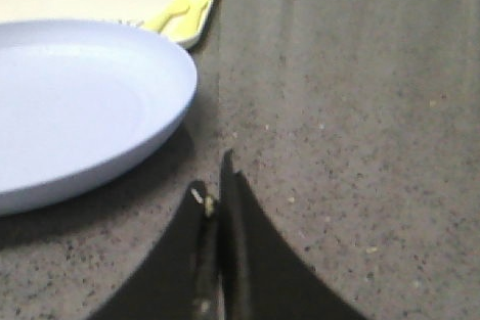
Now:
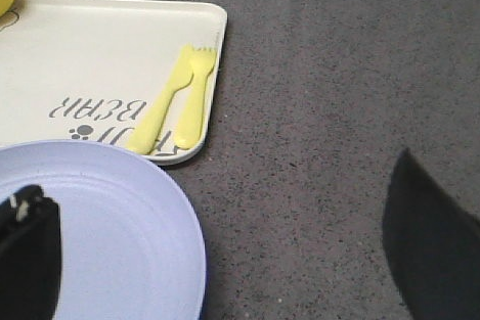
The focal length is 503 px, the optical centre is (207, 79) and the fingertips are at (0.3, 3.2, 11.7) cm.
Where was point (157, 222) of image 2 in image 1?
[152, 70]
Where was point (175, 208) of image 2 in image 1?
[170, 56]
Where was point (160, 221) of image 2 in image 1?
[154, 69]
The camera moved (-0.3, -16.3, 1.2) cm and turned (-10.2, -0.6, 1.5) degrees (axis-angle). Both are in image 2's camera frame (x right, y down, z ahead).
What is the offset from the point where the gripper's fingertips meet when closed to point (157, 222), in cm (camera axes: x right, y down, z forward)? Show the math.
Match in image 1: (152, 70)
Lens distortion: small
Corrected for the turn = (152, 70) rotated by (10.2, 0.6, -1.5) degrees = (155, -19)
Shift in y = -19 − 222 = -241 px
Pixels from centre = -19 − 79 = -98 px
Depth = (focal length × move down − pixels from centre × move ahead) / shift = (503 × (-16.3) − (-98) × 1.2) / (-241) = (-8198.9 − (-117.6)) / (-241) = -8081.3 / (-241) = 33.5 cm
Right of the camera = (x − centre x) × depth / focal length = (157 − 207) × 33.5 / 503 = -3.3 cm
Down from the camera = (y − centre y) × depth / focal length = (222 − 79) × 33.5 / 503 = 9.5 cm
Offset = (right, down, depth) − fingertips = (-3.3, 9.5, 33.5) − (0.3, 3.2, 11.7) = (-3.6, 6.3, 21.8) cm
Would the fingertips close on that exact spot? no
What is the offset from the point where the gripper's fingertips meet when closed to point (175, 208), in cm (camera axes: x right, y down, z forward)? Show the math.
Match in image 1: (170, 56)
Lens distortion: small
Corrected for the turn = (170, 56) rotated by (10.2, 0.6, -1.5) degrees = (173, -34)
Shift in y = -34 − 208 = -242 px
Pixels from centre = -34 − 79 = -113 px
Depth = (focal length × move down − pixels from centre × move ahead) / shift = (503 × (-16.3) − (-113) × 1.2) / (-242) = (-8198.9 − (-135.6)) / (-242) = -8063.3 / (-242) = 33.3 cm
Right of the camera = (x − centre x) × depth / focal length = (175 − 207) × 33.3 / 503 = -2.1 cm
Down from the camera = (y − centre y) × depth / focal length = (208 − 79) × 33.3 / 503 = 8.5 cm
Offset = (right, down, depth) − fingertips = (-2.1, 8.5, 33.3) − (0.3, 3.2, 11.7) = (-2.4, 5.3, 21.6) cm
Would the fingertips close on that exact spot? no
